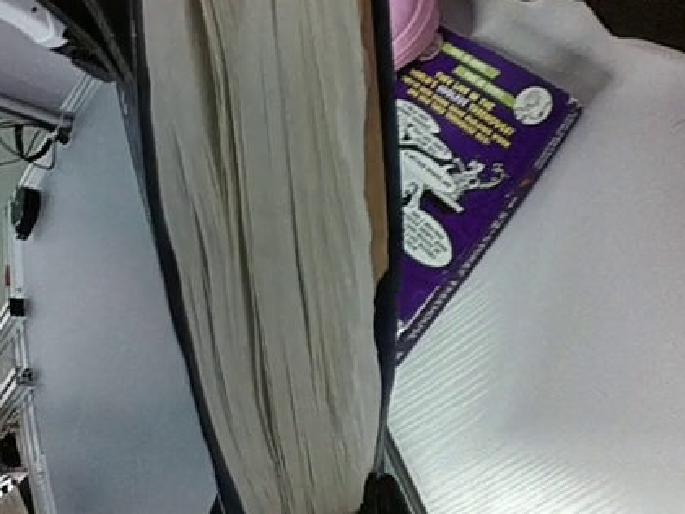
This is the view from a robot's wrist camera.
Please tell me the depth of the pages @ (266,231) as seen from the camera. approx. 7.2cm
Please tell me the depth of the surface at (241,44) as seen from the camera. approx. 6.7cm
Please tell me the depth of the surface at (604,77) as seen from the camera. approx. 29.2cm
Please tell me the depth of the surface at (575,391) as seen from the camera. approx. 27.8cm
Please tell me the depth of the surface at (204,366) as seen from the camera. approx. 6.8cm
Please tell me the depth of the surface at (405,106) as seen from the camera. approx. 35.3cm
